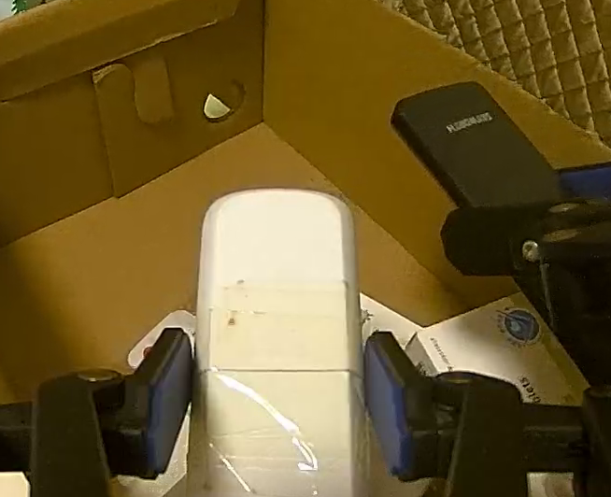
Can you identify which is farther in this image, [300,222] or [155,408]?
[300,222]

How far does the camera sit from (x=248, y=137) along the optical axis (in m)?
0.417

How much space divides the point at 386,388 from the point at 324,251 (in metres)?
0.049

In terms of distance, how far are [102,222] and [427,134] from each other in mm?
221

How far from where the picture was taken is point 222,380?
0.486 ft

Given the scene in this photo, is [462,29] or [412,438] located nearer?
[412,438]

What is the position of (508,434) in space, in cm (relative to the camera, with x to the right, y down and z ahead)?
(2.6, 2.5, 8.6)

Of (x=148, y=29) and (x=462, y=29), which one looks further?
(x=462, y=29)

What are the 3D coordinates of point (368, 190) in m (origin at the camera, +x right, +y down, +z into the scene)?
(0.034, -0.031, 0.371)

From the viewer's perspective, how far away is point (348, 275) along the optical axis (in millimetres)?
163

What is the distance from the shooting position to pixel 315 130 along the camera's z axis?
0.384m

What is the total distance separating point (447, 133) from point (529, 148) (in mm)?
27

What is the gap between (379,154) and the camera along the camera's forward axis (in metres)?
0.347

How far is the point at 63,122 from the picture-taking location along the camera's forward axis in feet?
1.059

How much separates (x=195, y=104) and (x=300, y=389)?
260 mm

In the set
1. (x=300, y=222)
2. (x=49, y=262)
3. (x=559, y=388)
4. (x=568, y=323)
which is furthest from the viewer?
(x=49, y=262)

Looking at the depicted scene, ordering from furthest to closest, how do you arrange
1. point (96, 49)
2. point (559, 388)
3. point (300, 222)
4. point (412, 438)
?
point (96, 49) > point (559, 388) > point (300, 222) > point (412, 438)

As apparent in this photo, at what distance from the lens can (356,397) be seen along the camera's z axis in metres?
0.148

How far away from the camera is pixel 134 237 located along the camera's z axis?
0.364 meters

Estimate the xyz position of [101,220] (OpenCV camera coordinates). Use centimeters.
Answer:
(-11.1, -1.4, 36.7)

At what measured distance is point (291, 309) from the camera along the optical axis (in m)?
0.157

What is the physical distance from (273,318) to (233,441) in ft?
0.097

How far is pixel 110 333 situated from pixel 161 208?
0.083 meters
